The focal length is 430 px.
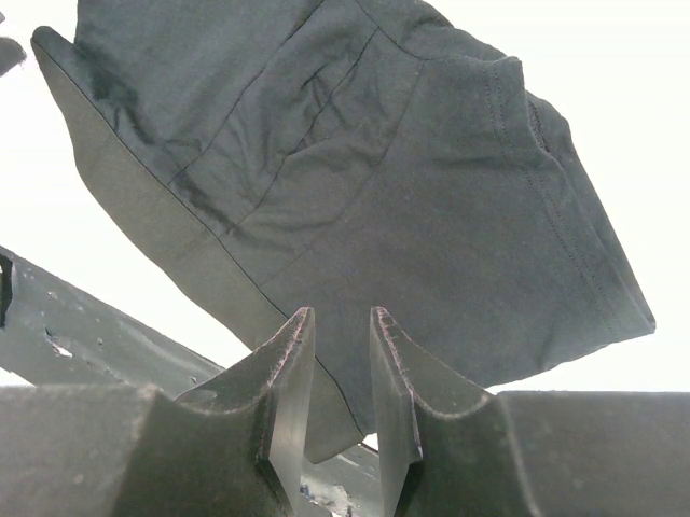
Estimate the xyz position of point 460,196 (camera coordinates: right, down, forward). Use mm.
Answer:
(60, -35, 220)

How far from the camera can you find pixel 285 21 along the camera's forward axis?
0.225m

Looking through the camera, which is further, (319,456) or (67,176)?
(67,176)

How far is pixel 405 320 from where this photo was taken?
0.811 feet

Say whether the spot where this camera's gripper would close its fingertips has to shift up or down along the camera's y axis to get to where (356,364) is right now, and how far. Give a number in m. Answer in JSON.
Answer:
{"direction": "down", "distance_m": 0.044}

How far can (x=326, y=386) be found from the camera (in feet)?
0.901

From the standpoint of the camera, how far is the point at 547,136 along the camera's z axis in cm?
20.0

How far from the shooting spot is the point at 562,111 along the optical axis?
196 millimetres

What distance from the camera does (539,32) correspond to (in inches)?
7.50

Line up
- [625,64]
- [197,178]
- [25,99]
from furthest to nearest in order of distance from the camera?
1. [25,99]
2. [197,178]
3. [625,64]

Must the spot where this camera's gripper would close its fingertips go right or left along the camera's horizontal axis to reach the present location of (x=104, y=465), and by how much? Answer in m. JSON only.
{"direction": "left", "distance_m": 0.016}

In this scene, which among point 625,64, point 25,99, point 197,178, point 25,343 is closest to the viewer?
point 625,64

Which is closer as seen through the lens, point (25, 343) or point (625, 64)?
point (625, 64)

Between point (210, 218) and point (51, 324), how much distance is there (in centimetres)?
19.5

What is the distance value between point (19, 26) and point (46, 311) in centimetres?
21.2

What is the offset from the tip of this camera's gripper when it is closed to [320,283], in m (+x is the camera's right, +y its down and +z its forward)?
(-0.014, -0.007, 0.110)

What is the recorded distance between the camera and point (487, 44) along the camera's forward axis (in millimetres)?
198

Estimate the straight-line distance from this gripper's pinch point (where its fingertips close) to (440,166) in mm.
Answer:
111

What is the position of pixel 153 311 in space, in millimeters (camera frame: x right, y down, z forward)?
(-140, 36, 309)

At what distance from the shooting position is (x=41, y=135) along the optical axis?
0.299 m

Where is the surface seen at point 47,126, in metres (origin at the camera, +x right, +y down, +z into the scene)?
(-0.210, -0.097, 0.296)

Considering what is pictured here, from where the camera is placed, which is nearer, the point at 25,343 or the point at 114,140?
the point at 114,140

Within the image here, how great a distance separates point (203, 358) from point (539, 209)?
0.790ft

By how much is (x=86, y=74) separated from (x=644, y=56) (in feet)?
1.001

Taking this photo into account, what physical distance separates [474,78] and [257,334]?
0.658 ft

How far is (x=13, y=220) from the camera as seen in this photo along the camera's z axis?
1.088 feet

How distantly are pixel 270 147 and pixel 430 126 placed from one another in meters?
0.093
